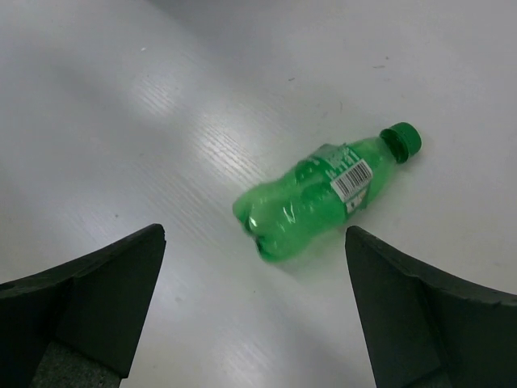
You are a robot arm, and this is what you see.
> Measure the width of the green bottle at (331, 185) from the image.
a: 8.3 cm b: 3.5 cm c: 5.4 cm
c: 5.4 cm
> Compute the depth of the green bottle at (331, 185) in camera coordinates.
a: 22.3 cm b: 14.0 cm
a: 22.3 cm
